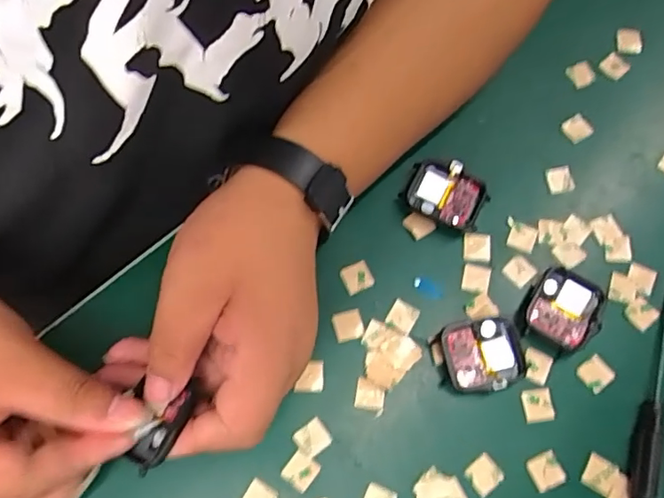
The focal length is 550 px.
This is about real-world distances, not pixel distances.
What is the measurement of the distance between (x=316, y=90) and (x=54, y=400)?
196 millimetres

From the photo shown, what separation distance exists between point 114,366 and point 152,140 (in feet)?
0.365

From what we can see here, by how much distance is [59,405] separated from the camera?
225 millimetres

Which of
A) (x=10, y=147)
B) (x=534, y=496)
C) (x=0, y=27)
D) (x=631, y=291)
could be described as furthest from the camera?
(x=631, y=291)

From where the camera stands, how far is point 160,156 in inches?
10.75

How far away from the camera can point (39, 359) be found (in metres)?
0.229

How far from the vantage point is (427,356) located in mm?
304

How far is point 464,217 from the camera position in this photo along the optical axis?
0.333 meters

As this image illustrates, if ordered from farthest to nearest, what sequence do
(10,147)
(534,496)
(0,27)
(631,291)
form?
(631,291) > (534,496) > (10,147) > (0,27)

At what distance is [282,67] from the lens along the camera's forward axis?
265 mm

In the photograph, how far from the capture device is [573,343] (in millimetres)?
302

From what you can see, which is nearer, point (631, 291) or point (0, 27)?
point (0, 27)

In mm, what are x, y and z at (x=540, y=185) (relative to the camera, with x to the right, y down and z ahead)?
(128, -38, 350)

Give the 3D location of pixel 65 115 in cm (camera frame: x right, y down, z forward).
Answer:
(-11.4, -5.6, 23.6)

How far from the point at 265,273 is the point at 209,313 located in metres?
0.030

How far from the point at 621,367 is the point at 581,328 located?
3.3 centimetres

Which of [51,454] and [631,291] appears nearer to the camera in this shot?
[51,454]

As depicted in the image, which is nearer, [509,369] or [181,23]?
[181,23]

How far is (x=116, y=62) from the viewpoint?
0.212m

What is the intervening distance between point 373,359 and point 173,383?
4.35 inches

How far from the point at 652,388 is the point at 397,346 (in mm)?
140

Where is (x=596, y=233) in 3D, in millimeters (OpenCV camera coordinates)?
(158, -8, 341)

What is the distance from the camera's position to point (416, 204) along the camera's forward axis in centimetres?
33.1
